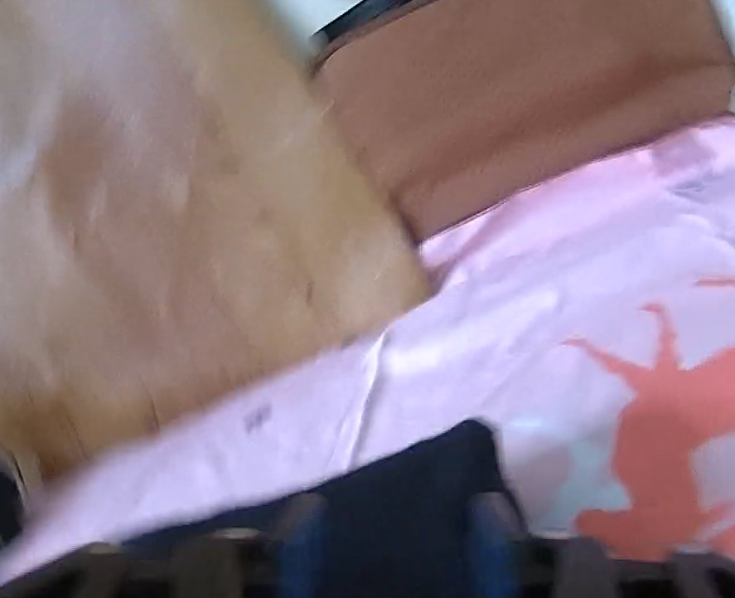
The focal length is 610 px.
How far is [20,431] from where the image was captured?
647mm

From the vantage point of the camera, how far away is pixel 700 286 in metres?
0.273

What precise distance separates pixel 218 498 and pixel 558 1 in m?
0.427

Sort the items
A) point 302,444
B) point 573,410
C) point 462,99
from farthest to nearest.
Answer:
point 462,99, point 302,444, point 573,410

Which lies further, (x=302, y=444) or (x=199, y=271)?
(x=199, y=271)

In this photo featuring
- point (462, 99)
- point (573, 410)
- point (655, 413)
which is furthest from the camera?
point (462, 99)

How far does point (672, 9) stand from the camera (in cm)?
41.4

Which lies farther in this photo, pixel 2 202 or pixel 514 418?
pixel 2 202

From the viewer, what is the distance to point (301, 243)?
51.7 centimetres

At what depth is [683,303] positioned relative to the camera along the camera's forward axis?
0.269 metres

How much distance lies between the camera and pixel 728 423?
7.16 inches

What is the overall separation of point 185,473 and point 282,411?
8.1 centimetres

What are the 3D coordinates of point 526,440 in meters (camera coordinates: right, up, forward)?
(0.064, -0.056, 0.237)

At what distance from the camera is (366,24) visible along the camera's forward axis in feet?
1.475

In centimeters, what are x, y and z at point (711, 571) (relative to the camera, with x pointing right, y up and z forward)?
(5.0, -3.8, 7.2)

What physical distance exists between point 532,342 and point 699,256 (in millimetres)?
106

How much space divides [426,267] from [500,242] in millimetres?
64

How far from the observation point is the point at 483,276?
0.446m

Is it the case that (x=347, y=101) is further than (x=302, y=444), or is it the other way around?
(x=347, y=101)

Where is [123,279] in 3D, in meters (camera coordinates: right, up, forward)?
(-0.233, 0.022, 0.559)

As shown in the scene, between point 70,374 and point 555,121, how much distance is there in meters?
0.535

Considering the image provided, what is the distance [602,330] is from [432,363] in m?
0.107

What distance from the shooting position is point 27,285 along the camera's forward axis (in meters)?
0.574
